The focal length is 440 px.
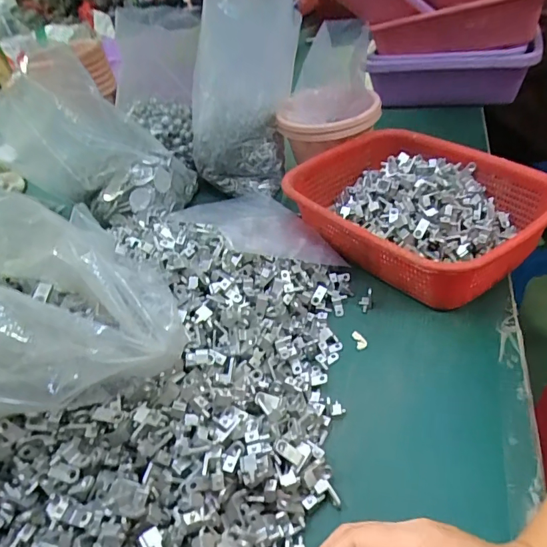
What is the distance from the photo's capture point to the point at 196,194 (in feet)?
2.411

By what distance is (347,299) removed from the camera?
0.476 metres

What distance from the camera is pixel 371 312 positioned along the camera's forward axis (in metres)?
0.453

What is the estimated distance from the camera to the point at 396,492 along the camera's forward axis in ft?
1.025

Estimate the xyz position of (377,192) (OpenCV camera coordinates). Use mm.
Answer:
(117, -90, 497)

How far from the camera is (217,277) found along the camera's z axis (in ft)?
1.365

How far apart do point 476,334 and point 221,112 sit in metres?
0.444

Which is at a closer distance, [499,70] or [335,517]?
[335,517]

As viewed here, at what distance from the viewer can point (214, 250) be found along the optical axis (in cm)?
43.4

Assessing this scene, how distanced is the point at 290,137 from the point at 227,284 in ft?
1.018

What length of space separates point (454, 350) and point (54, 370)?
321mm

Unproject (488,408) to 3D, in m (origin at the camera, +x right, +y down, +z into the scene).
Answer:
(0.176, 0.111, 0.344)

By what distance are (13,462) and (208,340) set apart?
0.159 meters

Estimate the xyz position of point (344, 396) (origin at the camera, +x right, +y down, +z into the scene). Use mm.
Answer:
(63, 109, 381)

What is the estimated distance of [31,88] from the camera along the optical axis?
0.649m

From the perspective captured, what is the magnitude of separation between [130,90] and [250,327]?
0.551 metres

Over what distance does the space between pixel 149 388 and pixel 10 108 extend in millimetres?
476

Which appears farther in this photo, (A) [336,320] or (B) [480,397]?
(A) [336,320]

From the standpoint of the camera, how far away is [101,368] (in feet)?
0.929

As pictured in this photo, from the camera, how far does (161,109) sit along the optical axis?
760 mm

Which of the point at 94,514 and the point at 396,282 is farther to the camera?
the point at 396,282

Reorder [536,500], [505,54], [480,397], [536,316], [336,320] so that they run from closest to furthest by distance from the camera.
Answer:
[536,500] < [480,397] < [336,320] < [505,54] < [536,316]

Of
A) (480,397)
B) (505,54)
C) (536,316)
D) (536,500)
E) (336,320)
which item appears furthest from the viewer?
(536,316)
